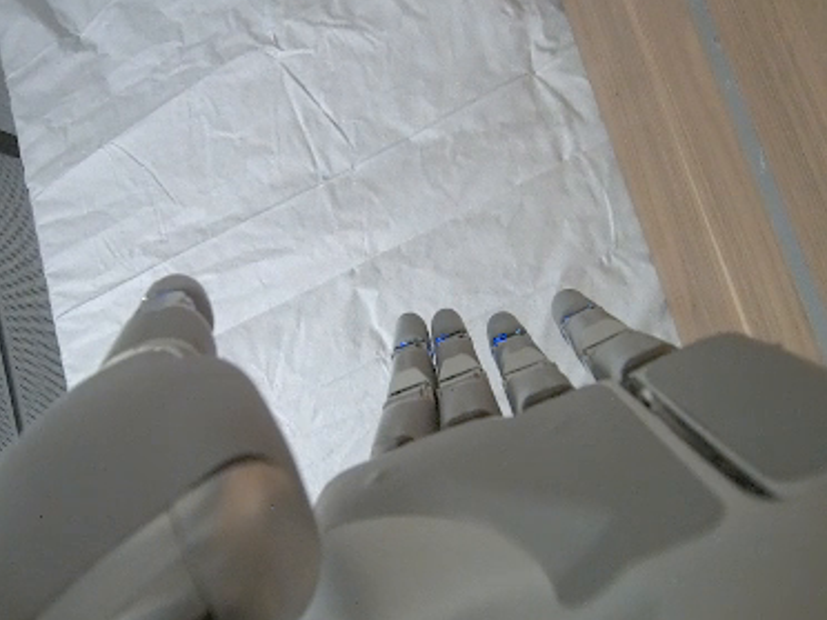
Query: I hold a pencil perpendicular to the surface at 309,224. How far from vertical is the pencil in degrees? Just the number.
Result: 90
